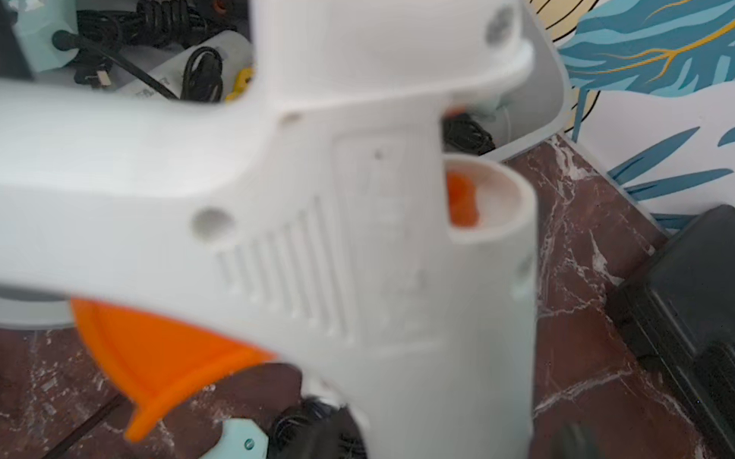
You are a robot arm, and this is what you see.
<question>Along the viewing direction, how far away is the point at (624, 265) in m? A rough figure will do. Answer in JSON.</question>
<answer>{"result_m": 0.49}</answer>
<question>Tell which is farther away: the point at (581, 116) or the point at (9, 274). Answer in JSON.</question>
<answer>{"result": "point at (581, 116)"}</answer>
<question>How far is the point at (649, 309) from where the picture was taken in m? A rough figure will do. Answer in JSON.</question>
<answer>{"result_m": 0.41}</answer>
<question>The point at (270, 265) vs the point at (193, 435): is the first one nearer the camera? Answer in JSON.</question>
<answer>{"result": true}</answer>
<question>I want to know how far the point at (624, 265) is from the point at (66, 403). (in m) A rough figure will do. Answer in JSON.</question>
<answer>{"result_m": 0.46}</answer>
